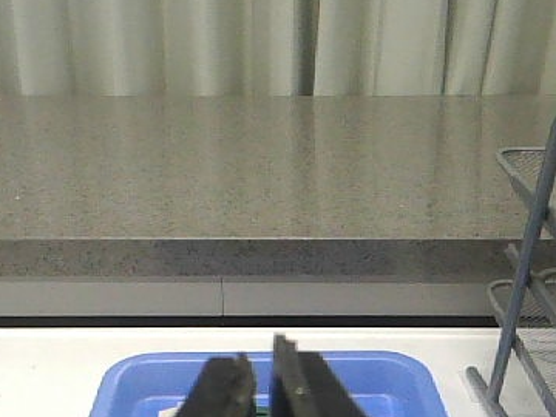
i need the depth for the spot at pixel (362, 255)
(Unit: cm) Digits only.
71.6
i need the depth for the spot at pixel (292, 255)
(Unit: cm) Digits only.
71.6
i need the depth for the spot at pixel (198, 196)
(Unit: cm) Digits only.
81.7
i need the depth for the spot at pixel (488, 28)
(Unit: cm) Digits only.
126.5
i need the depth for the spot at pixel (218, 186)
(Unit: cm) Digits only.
85.6
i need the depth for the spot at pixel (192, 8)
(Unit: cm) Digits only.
124.9
